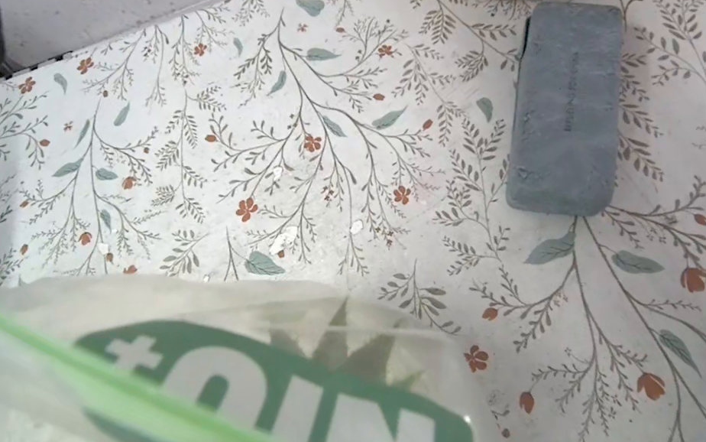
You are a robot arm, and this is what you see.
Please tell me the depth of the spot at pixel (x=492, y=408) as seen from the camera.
32.7 cm or so.
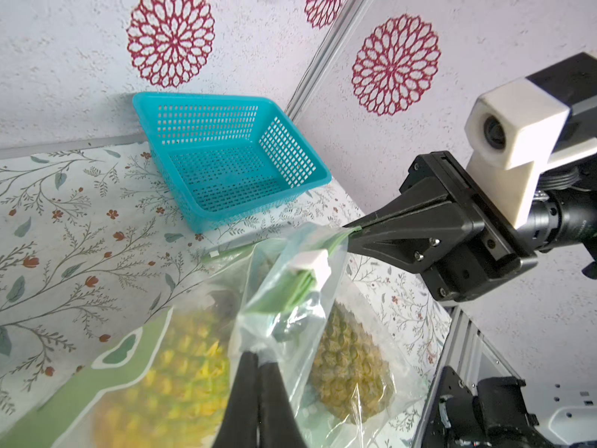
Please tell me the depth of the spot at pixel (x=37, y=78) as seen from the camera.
30.8 cm or so.
